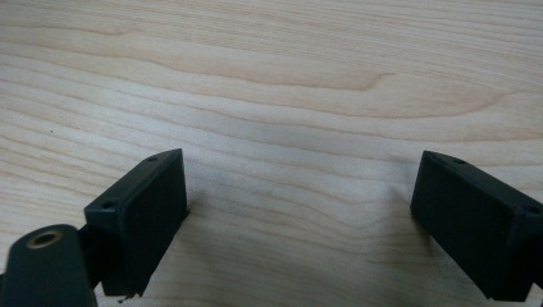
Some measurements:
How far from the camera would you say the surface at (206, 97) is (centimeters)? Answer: 12.4
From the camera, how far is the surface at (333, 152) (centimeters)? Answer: 11.1
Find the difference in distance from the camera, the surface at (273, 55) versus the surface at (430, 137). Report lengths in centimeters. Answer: 2.2
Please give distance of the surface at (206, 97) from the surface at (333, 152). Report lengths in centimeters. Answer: 6.0
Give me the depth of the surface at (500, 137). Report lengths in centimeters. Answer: 11.4
